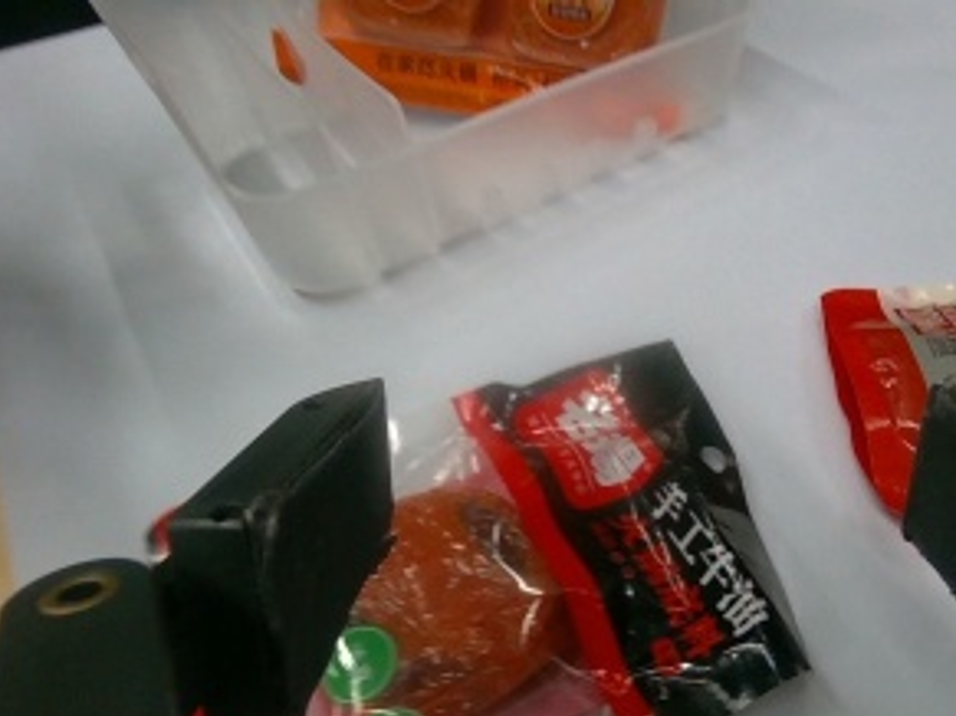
Could you estimate how far the red-black packet at pixel <599, 438> is from the camera?
(1) 20.5 centimetres (2) 36.7 centimetres
Answer: 1
How long is it, the red-black packet at pixel <599, 438>?
(1) 10.4 centimetres (2) 5.9 centimetres (3) 3.4 centimetres (4) 1.9 centimetres
Answer: 1
